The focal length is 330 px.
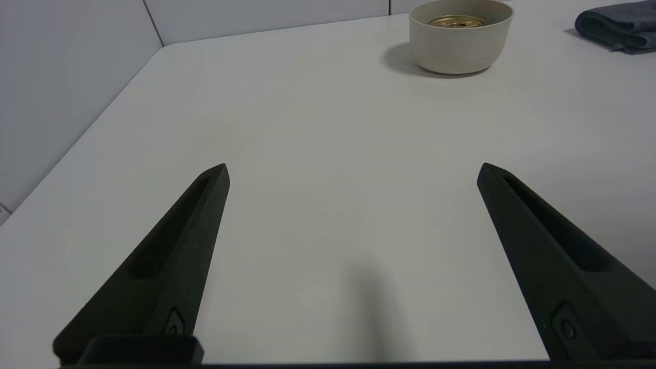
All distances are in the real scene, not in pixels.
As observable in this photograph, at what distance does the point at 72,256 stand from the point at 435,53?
15.36 inches

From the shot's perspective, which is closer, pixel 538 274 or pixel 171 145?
pixel 538 274

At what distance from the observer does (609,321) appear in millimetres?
63

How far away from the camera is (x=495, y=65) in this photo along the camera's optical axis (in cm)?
39.2

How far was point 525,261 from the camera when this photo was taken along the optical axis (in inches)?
3.58

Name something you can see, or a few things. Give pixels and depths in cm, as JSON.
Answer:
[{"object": "bowl", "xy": [460, 49], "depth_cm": 35.3}]

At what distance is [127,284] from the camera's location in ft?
0.23

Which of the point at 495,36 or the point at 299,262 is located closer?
the point at 299,262

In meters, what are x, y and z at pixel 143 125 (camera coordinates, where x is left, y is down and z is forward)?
(0.211, -0.066, 0.382)

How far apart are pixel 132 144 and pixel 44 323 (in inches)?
7.83

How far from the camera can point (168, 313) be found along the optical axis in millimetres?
72

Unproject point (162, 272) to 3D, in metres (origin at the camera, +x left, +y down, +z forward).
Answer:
(0.037, 0.021, 0.074)

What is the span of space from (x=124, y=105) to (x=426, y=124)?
0.38m

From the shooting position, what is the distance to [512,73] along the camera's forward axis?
37.6 centimetres

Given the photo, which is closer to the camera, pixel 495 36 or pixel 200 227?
pixel 200 227

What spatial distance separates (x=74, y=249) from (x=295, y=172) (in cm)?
18.0

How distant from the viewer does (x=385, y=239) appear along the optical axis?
0.22m

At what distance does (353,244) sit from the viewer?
224 mm
